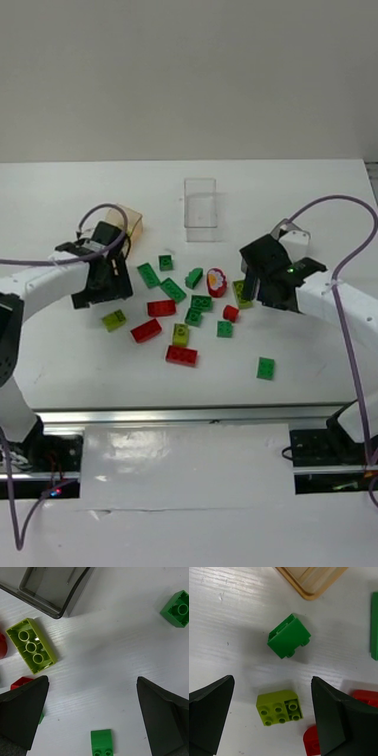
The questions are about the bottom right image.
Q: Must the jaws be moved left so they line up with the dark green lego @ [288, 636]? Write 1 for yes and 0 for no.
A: 0
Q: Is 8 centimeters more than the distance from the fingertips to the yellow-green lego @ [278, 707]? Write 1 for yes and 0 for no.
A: 1
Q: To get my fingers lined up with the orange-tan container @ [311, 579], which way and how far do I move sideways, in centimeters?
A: 3.6 centimeters to the right
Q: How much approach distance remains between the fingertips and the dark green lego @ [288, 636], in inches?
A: 0.5 inches
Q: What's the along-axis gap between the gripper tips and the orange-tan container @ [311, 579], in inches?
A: 2.3 inches
